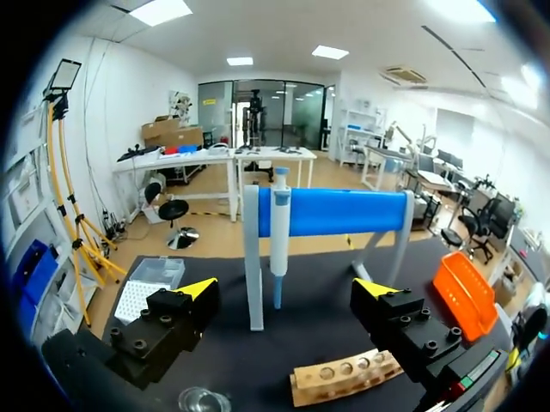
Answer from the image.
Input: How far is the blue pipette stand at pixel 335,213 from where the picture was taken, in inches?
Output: Approximately 10.5 inches
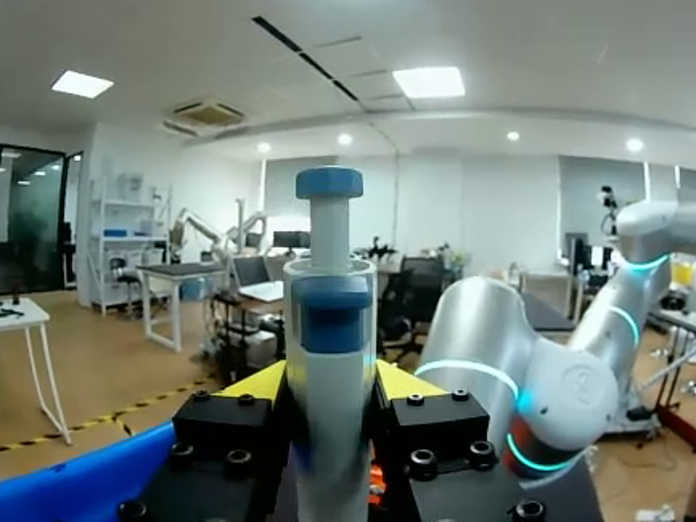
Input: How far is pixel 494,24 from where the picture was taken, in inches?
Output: Approximately 69.4 inches
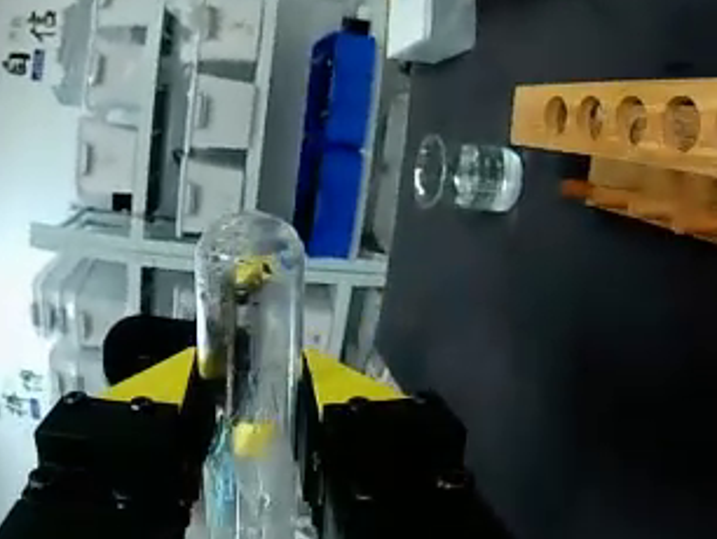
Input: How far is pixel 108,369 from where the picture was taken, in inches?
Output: Approximately 12.7 inches
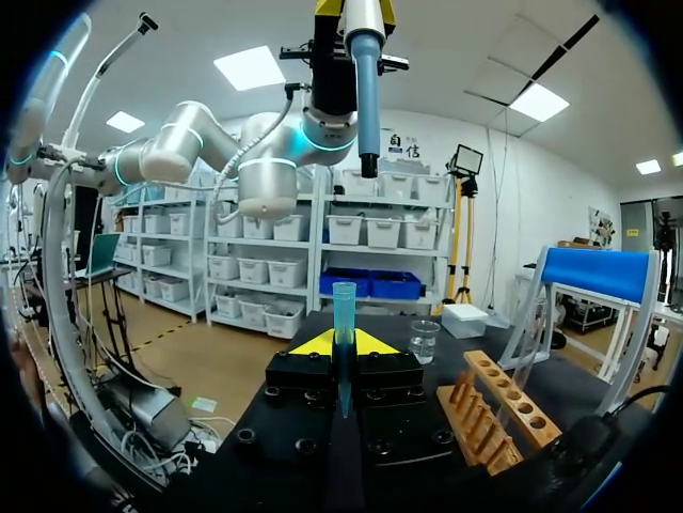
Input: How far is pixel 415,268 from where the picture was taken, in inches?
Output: Approximately 93.3 inches
